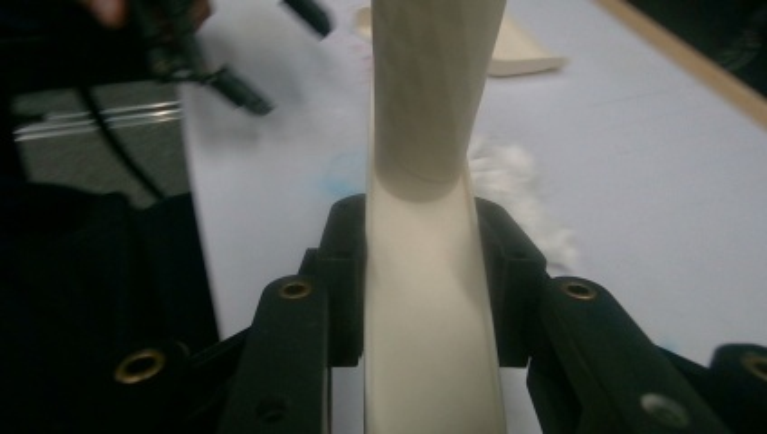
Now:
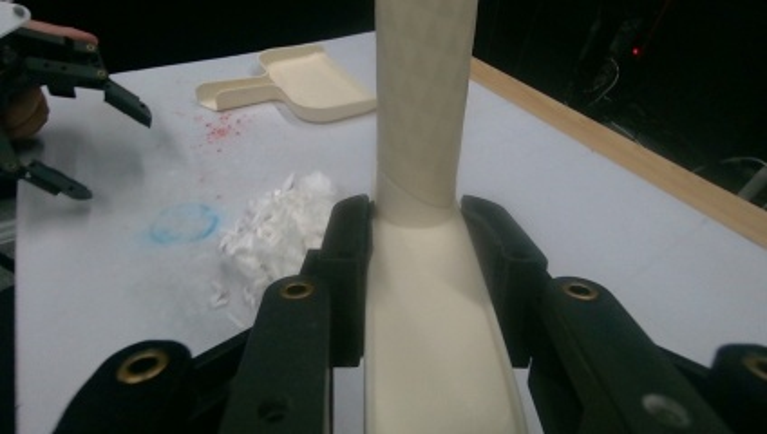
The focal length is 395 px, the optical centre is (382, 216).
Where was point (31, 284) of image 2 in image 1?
[215, 219]
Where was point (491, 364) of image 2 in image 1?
moved
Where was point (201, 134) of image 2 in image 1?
[362, 69]
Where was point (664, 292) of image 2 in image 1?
out of view
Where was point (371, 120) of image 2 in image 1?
[546, 80]
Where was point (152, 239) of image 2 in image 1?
[330, 188]
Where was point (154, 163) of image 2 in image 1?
[318, 95]
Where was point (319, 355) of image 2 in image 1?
on the gripper
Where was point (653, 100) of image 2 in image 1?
out of view
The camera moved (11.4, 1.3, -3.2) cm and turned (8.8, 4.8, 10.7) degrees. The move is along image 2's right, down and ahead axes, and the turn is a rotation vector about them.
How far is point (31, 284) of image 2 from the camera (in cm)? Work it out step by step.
In image 1: (215, 219)
Lens distortion: small
Corrected for the turn = (215, 219) rotated by (-8.8, -4.8, -10.7) degrees = (180, 318)
Parallax in x = 180 - 31 = 149 px
Pixels from centre = 180 - 382 = -202 px
Depth = (focal length · move right - pixels from centre · move ahead) / parallax = (395 · 11.4 - (-202) · (-3.2)) / 149 = (4503 - 646.4) / 149 = 3856.6 / 149 = 25.9 cm
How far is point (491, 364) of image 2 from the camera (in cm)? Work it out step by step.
In image 1: it moved, so can't triangulate
Depth by eye ≈ 7.1 cm
